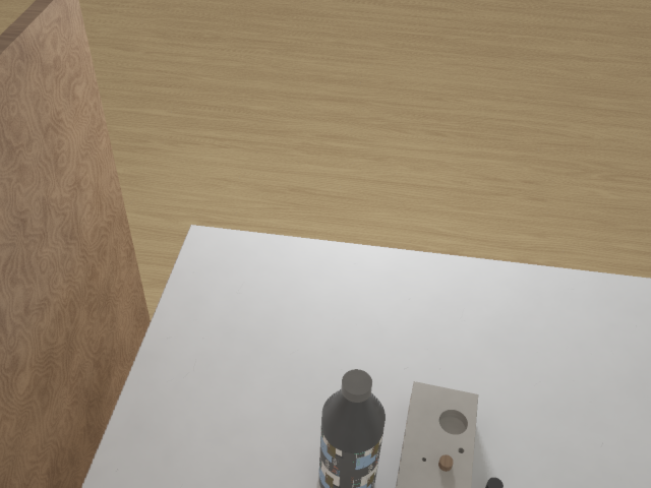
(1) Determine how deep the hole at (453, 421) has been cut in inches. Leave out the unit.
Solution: 0.6
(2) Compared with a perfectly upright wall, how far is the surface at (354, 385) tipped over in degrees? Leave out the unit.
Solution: 90
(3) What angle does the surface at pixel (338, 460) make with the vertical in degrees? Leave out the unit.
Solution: 0
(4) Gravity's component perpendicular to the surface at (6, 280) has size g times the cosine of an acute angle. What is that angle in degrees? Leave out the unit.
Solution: 90
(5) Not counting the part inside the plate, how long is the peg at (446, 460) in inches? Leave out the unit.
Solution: 0.4
